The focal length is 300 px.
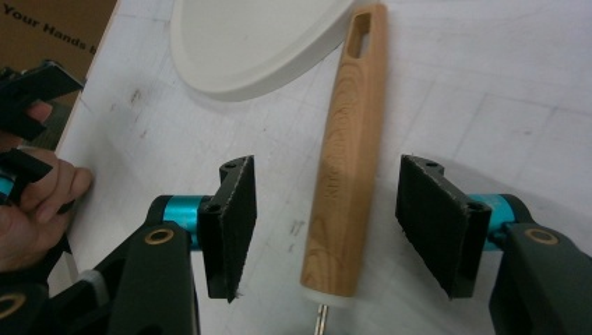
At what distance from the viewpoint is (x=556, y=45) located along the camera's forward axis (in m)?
0.09

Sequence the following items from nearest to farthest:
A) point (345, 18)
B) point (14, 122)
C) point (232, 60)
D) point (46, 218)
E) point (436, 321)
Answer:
point (436, 321), point (345, 18), point (232, 60), point (14, 122), point (46, 218)

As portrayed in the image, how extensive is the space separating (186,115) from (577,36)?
8.41 inches

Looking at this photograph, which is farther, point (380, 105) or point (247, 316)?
point (247, 316)

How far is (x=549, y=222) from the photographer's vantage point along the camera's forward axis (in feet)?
0.28

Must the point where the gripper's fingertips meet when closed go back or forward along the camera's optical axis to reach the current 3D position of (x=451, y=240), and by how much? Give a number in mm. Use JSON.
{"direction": "back", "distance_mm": 46}

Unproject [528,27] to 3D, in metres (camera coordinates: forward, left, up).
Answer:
(0.100, -0.077, 0.046)

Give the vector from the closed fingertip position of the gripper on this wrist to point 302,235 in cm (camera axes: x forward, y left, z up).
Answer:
(2.4, 0.6, -2.4)

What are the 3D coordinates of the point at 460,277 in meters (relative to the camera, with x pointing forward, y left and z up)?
(0.066, -0.036, -0.024)

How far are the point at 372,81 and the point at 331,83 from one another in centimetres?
3.2

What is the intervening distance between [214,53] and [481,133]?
16.6 cm

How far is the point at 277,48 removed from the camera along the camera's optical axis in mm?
161

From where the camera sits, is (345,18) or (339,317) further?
(345,18)

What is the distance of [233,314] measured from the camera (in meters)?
0.15

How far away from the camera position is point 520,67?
9.9 cm

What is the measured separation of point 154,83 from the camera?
0.898 ft

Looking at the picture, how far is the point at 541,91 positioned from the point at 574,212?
3.8cm

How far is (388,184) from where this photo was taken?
11.7 centimetres

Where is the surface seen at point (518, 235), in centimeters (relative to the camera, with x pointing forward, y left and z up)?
(6.1, -4.5, -1.4)

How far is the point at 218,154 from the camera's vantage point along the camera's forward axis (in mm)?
189

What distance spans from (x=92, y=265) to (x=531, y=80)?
0.33 metres

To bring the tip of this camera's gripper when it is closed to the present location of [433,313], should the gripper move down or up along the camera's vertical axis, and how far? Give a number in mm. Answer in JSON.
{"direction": "down", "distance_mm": 41}

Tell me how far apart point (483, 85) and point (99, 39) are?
1996mm

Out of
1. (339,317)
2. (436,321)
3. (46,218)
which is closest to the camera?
(436,321)

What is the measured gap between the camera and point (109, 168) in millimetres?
292

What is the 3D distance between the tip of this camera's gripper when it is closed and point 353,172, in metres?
0.01

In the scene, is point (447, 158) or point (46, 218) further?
point (46, 218)
